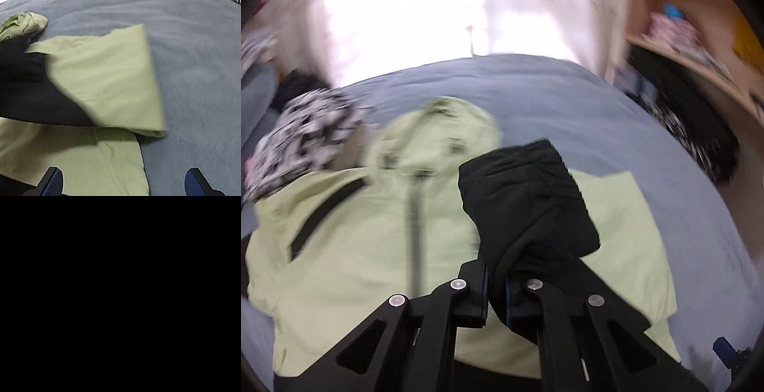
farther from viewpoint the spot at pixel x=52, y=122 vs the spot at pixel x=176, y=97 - The spot at pixel x=176, y=97.
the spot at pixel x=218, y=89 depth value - 24.7 cm.
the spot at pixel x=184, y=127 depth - 21.8 cm.
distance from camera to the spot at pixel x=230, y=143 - 19.2 cm.
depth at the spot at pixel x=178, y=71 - 28.5 cm.
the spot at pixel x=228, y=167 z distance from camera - 17.4 cm.
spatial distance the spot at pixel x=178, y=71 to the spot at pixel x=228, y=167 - 15.6 cm.
